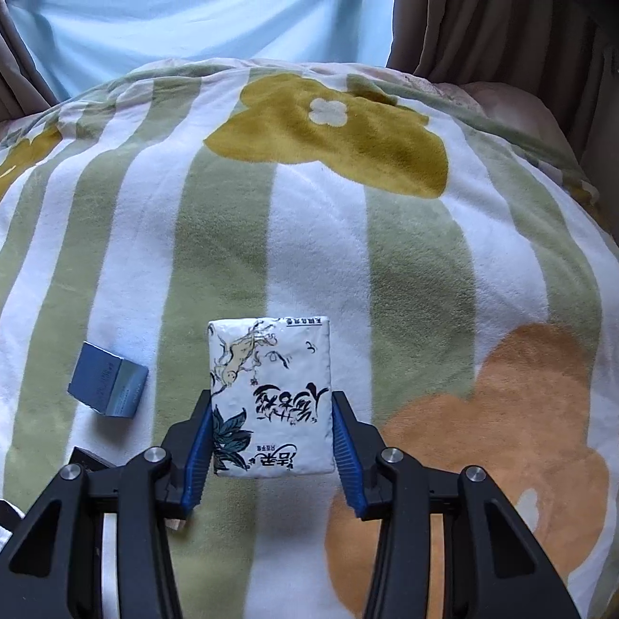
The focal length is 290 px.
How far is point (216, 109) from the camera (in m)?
0.275
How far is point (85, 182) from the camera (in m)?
0.220
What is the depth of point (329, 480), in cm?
14.5
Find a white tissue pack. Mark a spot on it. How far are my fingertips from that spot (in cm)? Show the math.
Where the fingertips would meet: pixel (273, 403), depth ≈ 12.9 cm
White tissue pack: pixel (270, 397), depth ≈ 10.3 cm
Forward = object depth - fingertip depth = 10.3 - 12.9 = -2.6 cm
Right of the fingertips ≈ -0.1 cm
Down from the fingertips ≈ -1.0 cm
Total distance = √(forward² + right² + down²) = √((-2.6)² + (-0.1)² + (-1.0)²) = 2.8 cm
